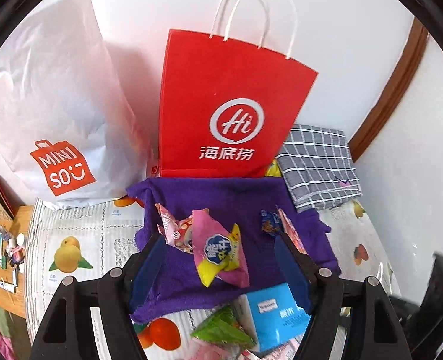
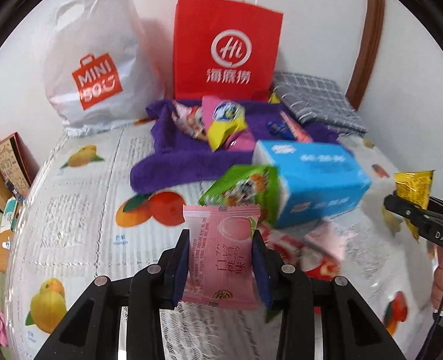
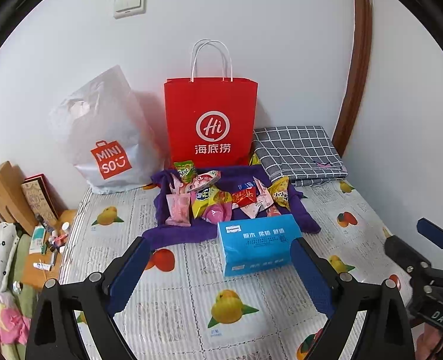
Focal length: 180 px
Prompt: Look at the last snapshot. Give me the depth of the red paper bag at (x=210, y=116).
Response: roughly 426 mm

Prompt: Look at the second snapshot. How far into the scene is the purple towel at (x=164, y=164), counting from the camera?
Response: roughly 203 mm

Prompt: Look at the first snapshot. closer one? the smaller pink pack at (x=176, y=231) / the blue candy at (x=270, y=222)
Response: the smaller pink pack

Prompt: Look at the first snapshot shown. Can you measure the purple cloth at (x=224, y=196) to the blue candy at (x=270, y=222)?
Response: roughly 102 mm

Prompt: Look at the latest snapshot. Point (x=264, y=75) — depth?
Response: roughly 489 mm

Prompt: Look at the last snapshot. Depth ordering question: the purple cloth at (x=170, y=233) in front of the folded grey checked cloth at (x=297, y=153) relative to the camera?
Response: yep

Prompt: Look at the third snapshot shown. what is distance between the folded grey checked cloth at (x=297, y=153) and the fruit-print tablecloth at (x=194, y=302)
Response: roughly 522 mm

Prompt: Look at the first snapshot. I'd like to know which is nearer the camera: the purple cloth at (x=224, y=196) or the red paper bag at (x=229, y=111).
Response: the red paper bag

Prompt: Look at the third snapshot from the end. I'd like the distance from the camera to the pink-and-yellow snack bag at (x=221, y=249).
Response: roughly 216 mm

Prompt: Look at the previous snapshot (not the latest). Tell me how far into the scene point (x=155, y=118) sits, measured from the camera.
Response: roughly 349 mm

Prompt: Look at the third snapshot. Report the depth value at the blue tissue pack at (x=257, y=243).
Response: roughly 290 mm

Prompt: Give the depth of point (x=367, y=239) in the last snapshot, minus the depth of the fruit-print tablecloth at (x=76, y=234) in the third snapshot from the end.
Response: 122 mm

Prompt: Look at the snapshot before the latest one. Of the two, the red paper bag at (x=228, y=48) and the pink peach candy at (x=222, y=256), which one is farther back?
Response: the red paper bag

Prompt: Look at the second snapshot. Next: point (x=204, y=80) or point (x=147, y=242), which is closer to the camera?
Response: point (x=147, y=242)

